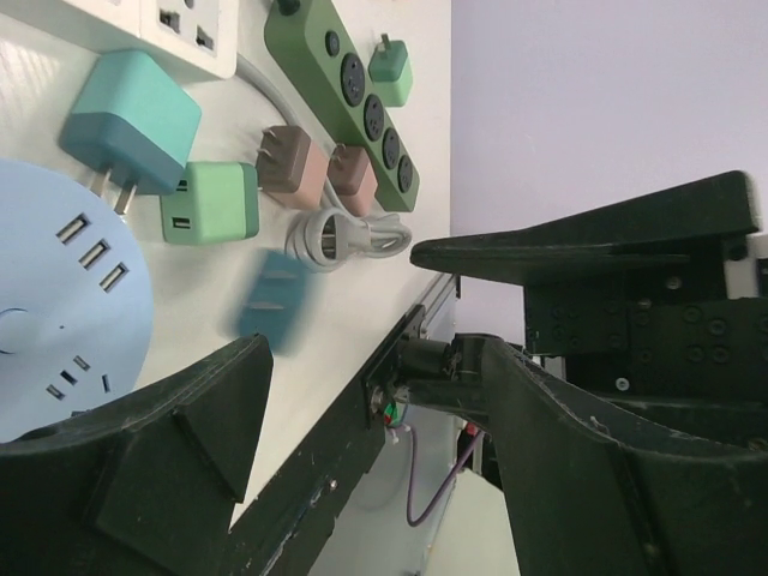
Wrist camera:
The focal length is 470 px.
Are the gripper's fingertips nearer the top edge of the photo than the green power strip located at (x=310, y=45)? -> No.
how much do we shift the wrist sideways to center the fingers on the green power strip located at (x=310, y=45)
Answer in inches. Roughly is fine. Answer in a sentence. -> The lateral move that lines the hand up with the green power strip located at (x=310, y=45) is 2 inches left.
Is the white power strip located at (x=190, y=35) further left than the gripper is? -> Yes.
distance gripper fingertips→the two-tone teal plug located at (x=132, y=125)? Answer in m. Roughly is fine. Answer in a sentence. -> Distance from the claw tips to the two-tone teal plug located at (x=132, y=125) is estimated at 0.13 meters.
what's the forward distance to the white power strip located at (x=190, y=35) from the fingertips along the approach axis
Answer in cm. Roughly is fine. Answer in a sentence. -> Along where the gripper points, the separation between its tips and the white power strip located at (x=190, y=35) is 13 centimeters.
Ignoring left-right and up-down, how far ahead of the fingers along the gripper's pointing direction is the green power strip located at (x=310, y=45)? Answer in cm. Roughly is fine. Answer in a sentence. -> The remaining forward travel before the fingers are even with the green power strip located at (x=310, y=45) is 21 centimeters.
